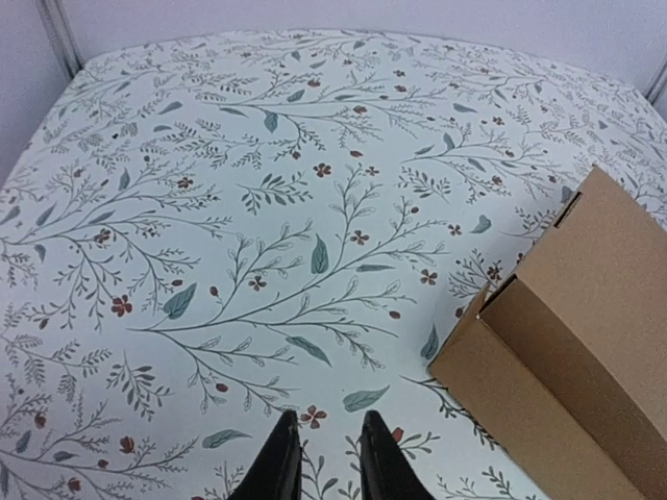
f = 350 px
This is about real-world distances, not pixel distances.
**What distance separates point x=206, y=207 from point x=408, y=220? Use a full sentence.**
The actual distance between point x=206, y=207 and point x=408, y=220 is close to 171 mm.

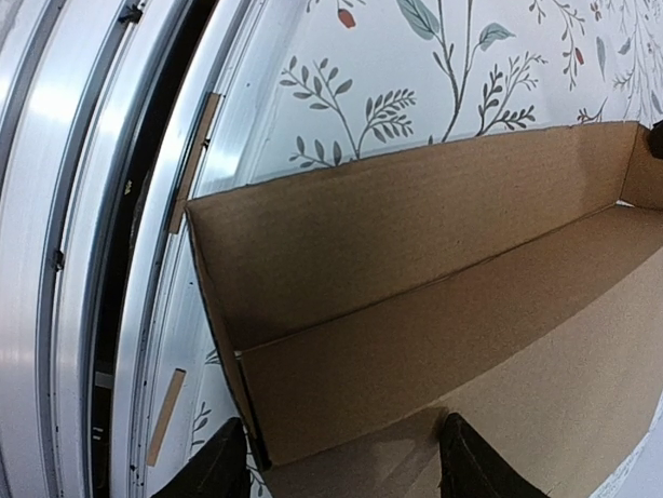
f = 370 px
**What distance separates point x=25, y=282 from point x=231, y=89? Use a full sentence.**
The actual distance between point x=25, y=282 and point x=231, y=89 is close to 102 mm.

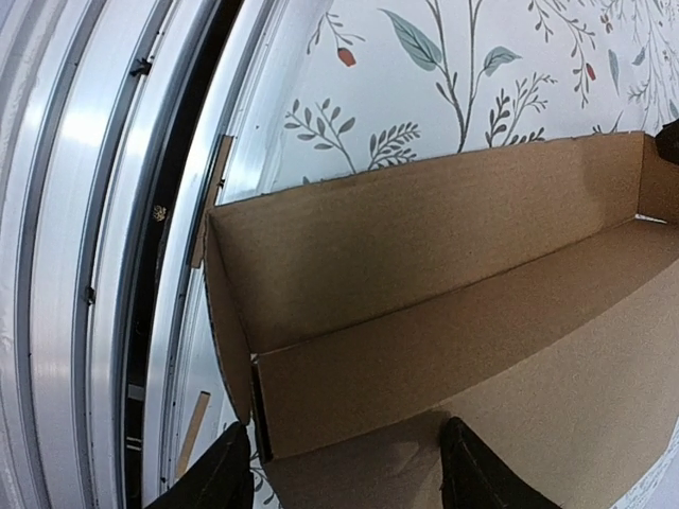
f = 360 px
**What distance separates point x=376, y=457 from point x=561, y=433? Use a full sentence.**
The actual distance between point x=376, y=457 and point x=561, y=433 is close to 72 mm.

